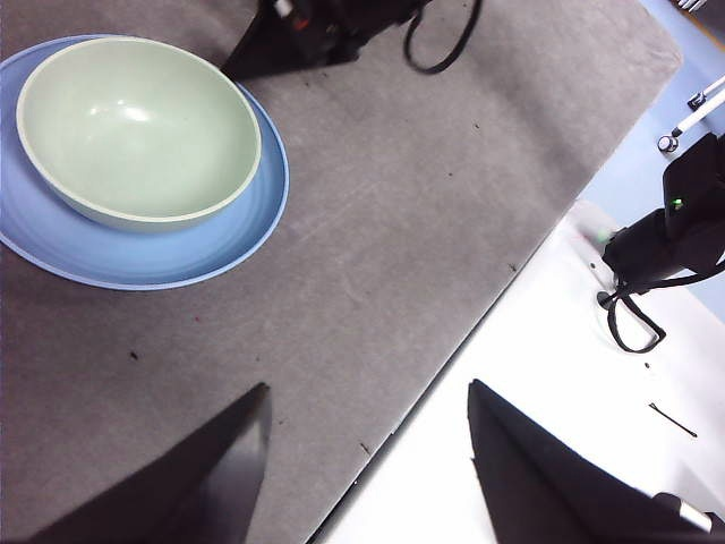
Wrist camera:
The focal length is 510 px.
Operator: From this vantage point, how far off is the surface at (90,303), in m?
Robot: 0.317 metres from the camera.
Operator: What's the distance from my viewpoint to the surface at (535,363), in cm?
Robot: Maybe 43.7 centimetres.
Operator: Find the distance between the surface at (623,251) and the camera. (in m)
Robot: The camera is 0.514 metres from the surface at (623,251).
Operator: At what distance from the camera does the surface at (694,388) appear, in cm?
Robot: That's 50.2 centimetres.
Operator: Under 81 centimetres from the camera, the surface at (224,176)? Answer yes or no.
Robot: Yes
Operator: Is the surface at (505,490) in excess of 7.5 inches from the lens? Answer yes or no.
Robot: No
